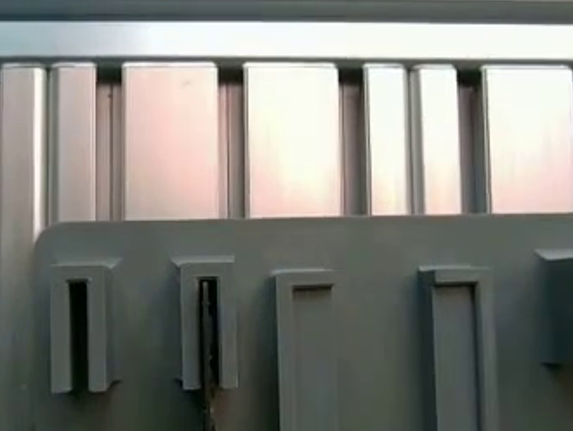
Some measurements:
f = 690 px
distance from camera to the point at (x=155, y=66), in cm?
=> 22.3 cm
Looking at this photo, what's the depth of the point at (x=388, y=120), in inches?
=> 9.3 in
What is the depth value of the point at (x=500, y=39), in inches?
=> 9.7 in
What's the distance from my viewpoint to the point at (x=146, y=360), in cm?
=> 20.6 cm
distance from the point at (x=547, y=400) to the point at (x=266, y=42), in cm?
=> 14.5 cm
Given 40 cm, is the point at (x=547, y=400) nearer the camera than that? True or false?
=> true
